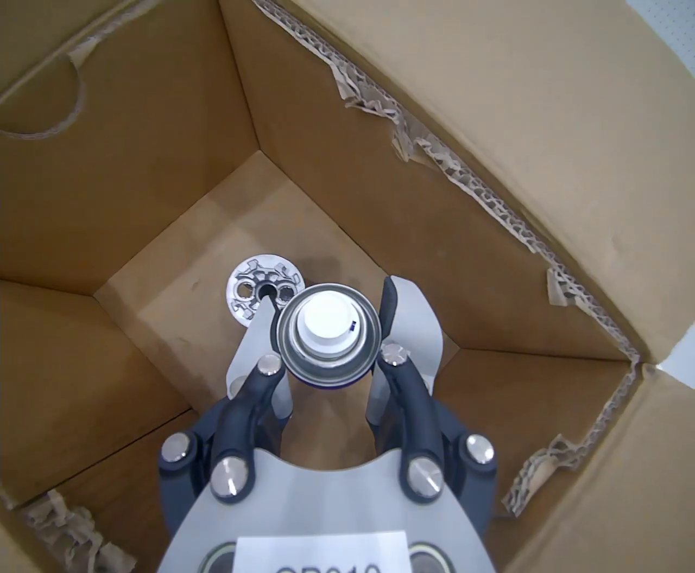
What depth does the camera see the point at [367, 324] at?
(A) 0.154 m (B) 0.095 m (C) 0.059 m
B
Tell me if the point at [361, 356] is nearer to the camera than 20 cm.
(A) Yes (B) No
A
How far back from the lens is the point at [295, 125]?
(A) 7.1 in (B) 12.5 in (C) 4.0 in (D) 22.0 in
A
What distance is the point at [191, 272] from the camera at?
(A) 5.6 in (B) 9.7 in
B
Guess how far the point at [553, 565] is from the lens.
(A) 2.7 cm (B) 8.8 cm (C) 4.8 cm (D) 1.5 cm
B
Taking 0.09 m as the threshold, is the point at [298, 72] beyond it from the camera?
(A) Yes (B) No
A
